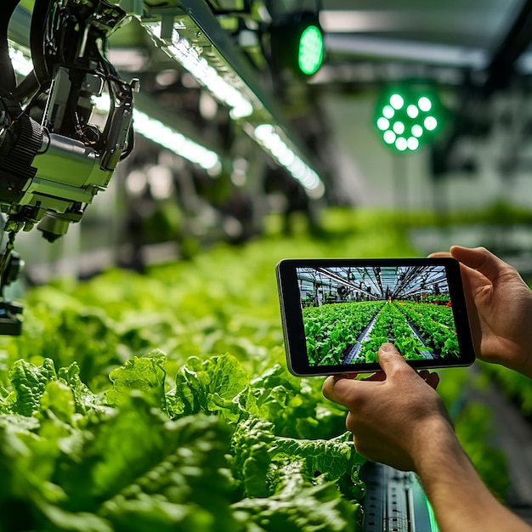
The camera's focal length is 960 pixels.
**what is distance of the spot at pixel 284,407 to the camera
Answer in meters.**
1.847 meters

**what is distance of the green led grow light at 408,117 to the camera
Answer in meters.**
2.787 meters

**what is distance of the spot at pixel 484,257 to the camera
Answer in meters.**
1.875 meters

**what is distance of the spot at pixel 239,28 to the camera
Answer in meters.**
2.637 meters

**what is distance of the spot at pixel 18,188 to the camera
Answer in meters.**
1.611 meters

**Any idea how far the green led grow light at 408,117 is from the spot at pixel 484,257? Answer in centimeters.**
100.3 centimeters

